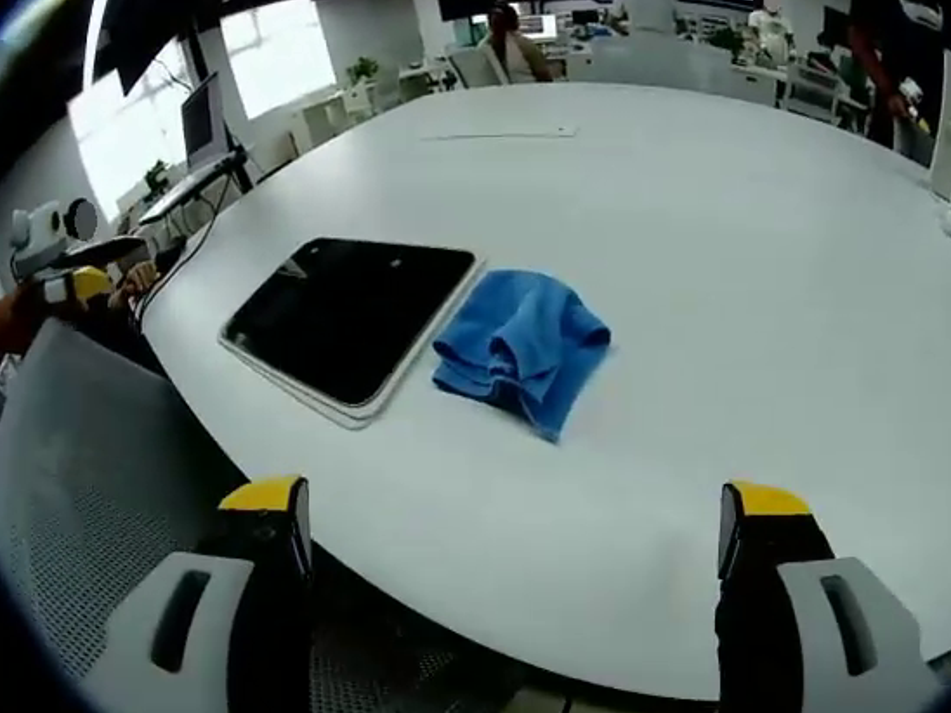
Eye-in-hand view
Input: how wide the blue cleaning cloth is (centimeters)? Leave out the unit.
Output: 8.7
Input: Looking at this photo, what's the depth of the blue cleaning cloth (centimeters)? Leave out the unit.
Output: 17.3
